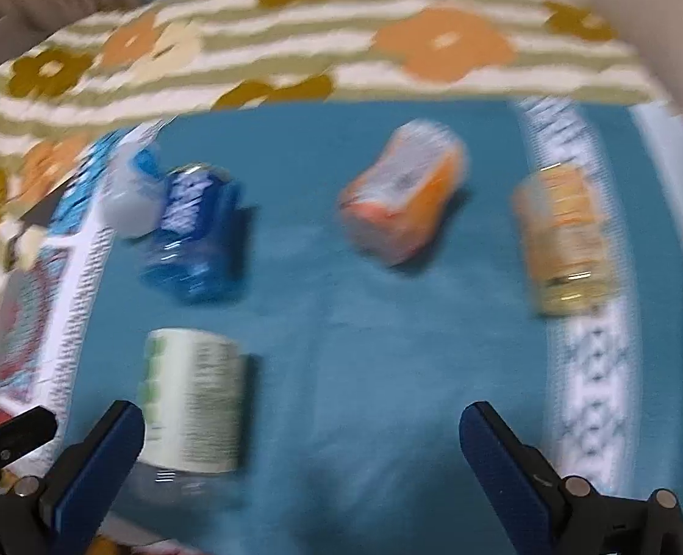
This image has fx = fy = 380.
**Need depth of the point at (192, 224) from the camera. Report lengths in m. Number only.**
0.239

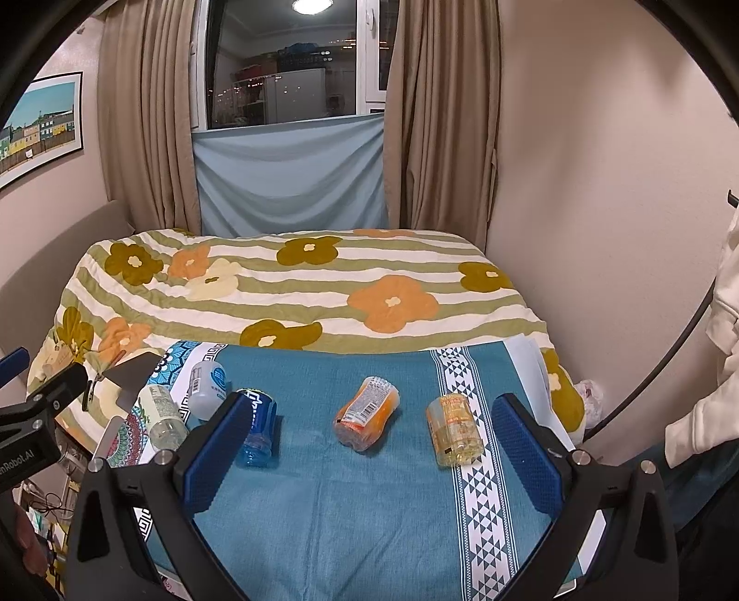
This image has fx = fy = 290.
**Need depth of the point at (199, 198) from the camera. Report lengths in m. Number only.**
1.358

